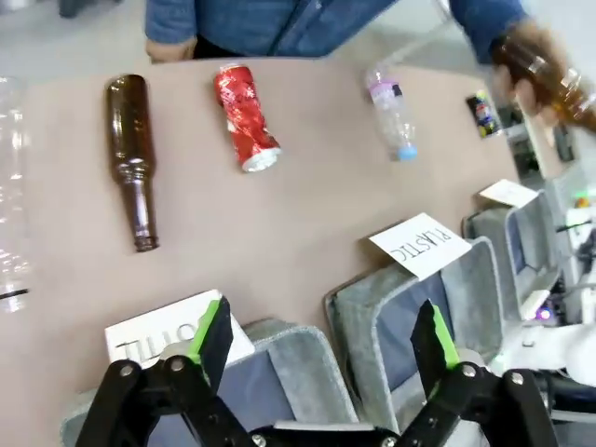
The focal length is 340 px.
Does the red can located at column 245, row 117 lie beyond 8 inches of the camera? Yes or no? Yes.
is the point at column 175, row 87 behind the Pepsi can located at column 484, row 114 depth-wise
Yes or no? No.
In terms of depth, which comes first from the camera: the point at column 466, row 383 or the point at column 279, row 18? The point at column 466, row 383.
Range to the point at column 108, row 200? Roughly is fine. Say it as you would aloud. Thirteen inches.
